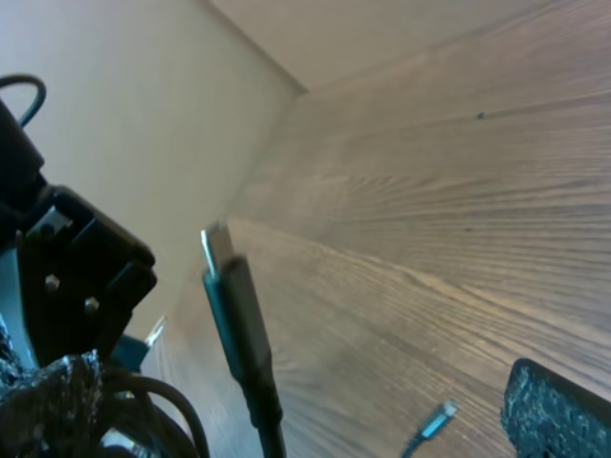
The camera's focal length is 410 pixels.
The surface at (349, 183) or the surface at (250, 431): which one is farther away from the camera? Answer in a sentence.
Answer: Between the surface at (349, 183) and the surface at (250, 431), the one lying at greater depth is the surface at (349, 183).
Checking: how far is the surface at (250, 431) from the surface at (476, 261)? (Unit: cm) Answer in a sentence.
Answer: The surface at (476, 261) lies at a distance from the surface at (250, 431) of about 35.6 cm.
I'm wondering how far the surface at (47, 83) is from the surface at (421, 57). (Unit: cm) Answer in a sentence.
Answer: The straight-line distance between the surface at (421, 57) and the surface at (47, 83) is 76.5 cm.
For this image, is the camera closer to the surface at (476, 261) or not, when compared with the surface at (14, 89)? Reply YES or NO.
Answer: YES
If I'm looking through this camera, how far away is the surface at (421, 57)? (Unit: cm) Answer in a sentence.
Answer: Along the camera's viewing axis, the surface at (421, 57) is 69.0 cm out.
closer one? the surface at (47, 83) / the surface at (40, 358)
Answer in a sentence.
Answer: Checking the surface at (47, 83) against the surface at (40, 358), the one with less depth is the surface at (40, 358).
